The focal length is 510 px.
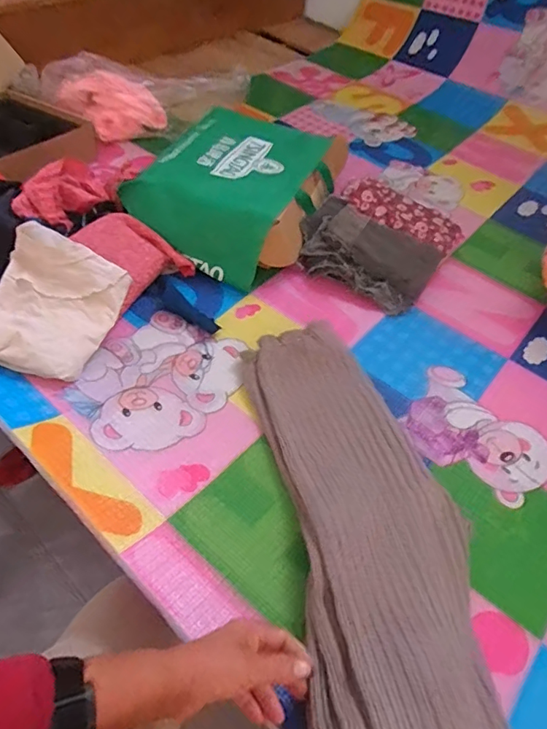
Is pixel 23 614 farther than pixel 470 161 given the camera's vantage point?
No

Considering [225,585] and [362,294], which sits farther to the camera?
[362,294]

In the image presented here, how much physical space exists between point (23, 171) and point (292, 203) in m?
0.53

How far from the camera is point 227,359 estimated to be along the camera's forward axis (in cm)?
78.0

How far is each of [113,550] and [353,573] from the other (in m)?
0.26

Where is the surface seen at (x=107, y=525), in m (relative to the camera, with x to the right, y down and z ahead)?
(-0.185, 0.180, 0.567)

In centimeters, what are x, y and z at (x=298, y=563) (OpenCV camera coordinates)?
(2.9, 22.9, 58.5)

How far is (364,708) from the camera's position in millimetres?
414

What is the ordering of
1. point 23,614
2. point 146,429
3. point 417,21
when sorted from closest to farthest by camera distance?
point 146,429 < point 23,614 < point 417,21

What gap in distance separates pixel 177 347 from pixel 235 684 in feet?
1.61

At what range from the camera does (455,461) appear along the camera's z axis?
2.304 feet

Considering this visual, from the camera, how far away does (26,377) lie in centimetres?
68.3

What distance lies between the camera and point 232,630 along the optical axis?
0.45 meters

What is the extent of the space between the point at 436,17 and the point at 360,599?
1.85 m

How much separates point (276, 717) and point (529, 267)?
3.037 ft

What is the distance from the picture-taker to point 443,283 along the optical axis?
3.115 ft

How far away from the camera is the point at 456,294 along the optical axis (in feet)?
3.07

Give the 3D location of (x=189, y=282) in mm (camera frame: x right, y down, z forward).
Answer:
(-147, -143, 885)

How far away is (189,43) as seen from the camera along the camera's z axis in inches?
63.51

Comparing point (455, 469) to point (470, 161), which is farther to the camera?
point (470, 161)

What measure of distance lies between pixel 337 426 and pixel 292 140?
0.62m

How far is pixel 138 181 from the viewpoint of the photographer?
0.90 m

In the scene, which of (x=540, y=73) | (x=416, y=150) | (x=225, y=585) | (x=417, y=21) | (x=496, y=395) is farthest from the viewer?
(x=417, y=21)
